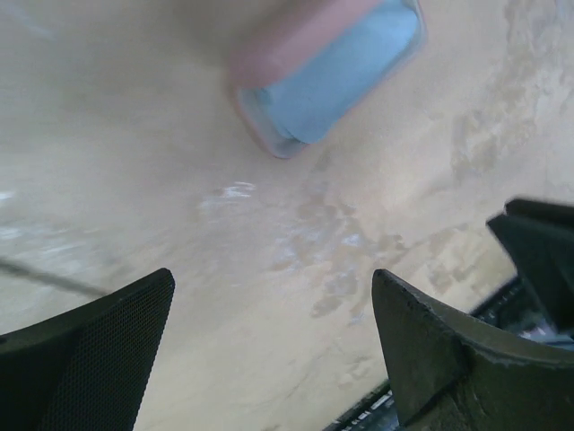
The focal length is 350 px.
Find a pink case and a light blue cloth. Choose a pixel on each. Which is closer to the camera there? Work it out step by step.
Pink case: at (293, 38), depth ~ 23.0 cm
Light blue cloth: at (303, 105), depth ~ 26.3 cm
Comparison: 23.0 < 26.3
Closer to the camera: pink case
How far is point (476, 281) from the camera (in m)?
0.48
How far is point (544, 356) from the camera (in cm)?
5.9
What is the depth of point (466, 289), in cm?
47.6
